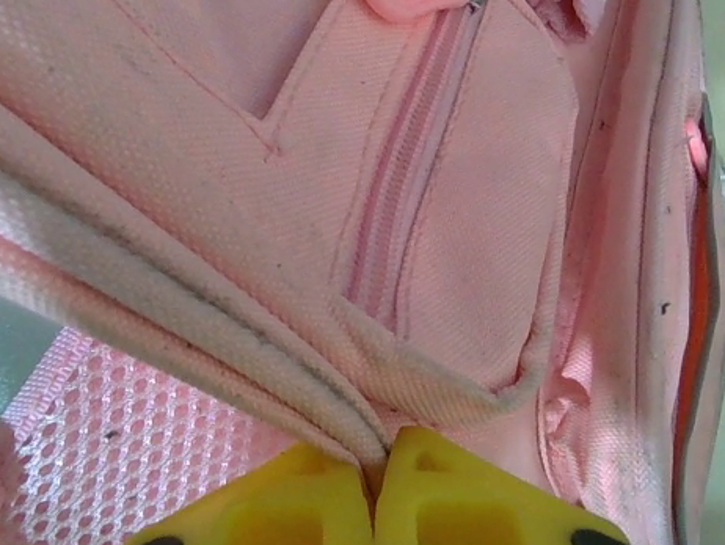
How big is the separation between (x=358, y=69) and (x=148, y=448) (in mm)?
92

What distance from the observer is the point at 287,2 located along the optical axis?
134 mm

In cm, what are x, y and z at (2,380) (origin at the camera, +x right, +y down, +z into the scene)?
(-5.5, 1.6, 9.5)

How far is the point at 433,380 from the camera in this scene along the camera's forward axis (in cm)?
11.8

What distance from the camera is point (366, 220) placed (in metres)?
0.134

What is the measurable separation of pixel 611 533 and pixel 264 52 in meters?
0.106

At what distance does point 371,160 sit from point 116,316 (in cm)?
7.3

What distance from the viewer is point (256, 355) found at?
0.092m

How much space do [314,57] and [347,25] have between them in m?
0.016

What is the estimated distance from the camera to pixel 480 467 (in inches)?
3.15

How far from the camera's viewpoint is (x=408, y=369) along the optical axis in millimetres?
114

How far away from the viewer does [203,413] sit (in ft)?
0.362

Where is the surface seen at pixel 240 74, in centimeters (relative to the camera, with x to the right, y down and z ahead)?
(-2.4, -3.9, 12.1)

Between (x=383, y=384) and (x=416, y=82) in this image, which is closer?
(x=383, y=384)

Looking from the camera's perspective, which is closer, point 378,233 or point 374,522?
point 374,522

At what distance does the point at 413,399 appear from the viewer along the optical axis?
116 mm

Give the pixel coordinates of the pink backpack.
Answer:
(146, 66)

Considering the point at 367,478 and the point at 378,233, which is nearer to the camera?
the point at 367,478
